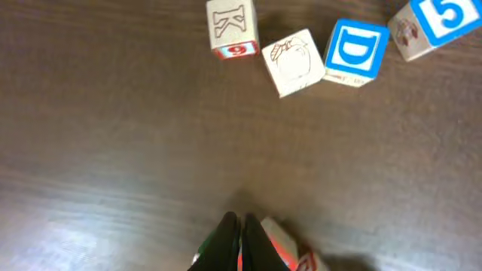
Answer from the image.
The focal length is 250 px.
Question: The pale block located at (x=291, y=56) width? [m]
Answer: about 0.031 metres

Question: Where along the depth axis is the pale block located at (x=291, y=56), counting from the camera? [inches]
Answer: about 5.9 inches

